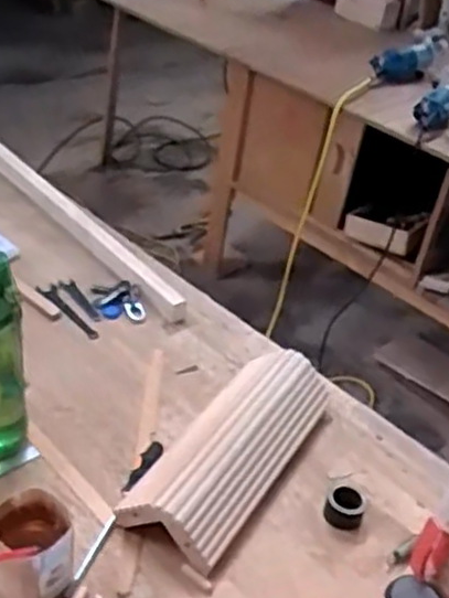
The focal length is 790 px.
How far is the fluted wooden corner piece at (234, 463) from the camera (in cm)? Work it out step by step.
Edge pixels: (302, 354), (171, 539)
True size ≈ 27.5 cm
Size in the image = √((302 - 171)² + (539 - 354)²) = 227 px
Distance = focal length · true size / size in the image = 790 · 27.5 / 227 = 95.7 cm
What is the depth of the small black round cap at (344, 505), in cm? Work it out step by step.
Edge pixels: (344, 485), (344, 530)
True size ≈ 5.4 cm
Size in the image = 530 - 485 = 45 px
Distance = focal length · true size / size in the image = 790 · 5.4 / 45 = 94.8 cm
